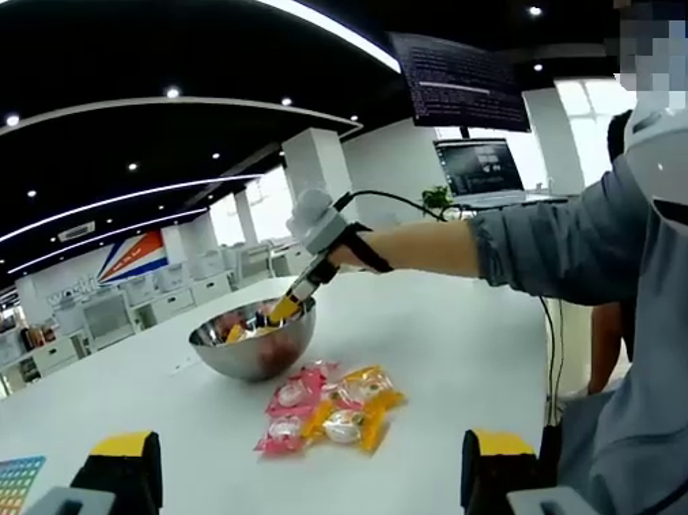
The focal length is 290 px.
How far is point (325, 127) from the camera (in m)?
4.483
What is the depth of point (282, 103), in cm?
313.7
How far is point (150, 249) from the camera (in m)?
6.021
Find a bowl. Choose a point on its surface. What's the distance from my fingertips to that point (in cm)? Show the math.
Where the fingertips would meet: at (306, 409), depth ≈ 12.4 cm
Bowl: at (257, 358), depth ≈ 35.1 cm
Ahead = object depth − fingertip depth = 35.1 − 12.4 = 22.7 cm
Right of the fingertips ≈ -6.6 cm
Down from the fingertips ≈ 2.4 cm
Distance = √(ahead² + right² + down²) = √(22.7² + (-6.6)² + 2.4²) = 23.8 cm
